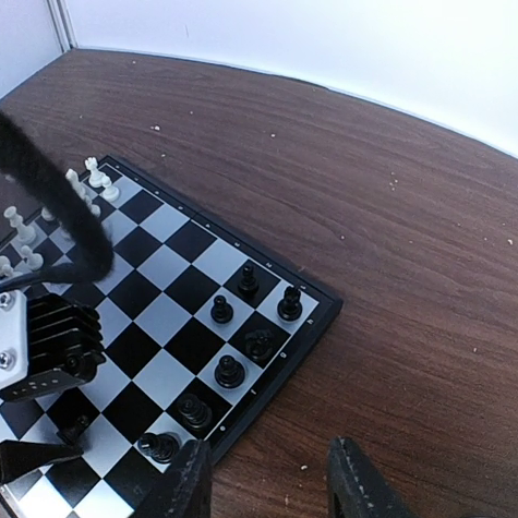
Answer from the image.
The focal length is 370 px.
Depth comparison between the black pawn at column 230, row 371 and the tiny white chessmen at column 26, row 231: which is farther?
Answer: tiny white chessmen
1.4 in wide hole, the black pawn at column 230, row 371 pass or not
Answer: Yes.
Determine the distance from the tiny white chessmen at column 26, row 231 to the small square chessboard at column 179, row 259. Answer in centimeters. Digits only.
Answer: 15.0
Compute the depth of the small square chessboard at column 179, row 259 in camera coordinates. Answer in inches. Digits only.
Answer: 11.3
